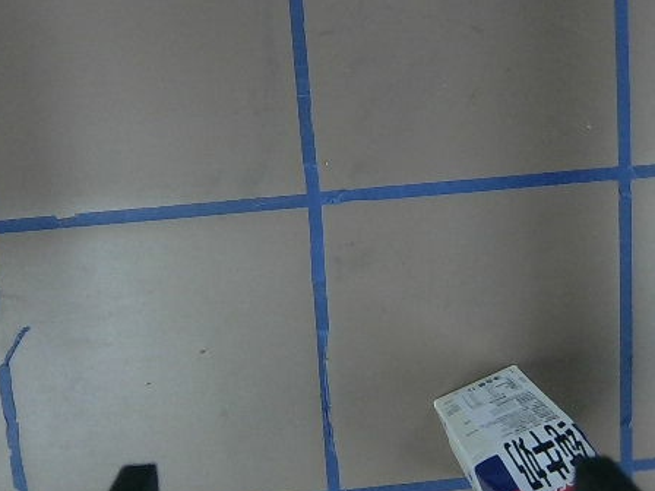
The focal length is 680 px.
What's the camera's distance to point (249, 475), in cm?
Around 54.1 cm
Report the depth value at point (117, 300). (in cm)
Around 51.0 cm
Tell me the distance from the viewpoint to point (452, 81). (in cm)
Around 49.7 cm
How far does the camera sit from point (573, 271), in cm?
Around 52.9 cm
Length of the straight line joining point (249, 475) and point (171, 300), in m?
Around 0.155 m
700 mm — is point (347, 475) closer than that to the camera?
Yes
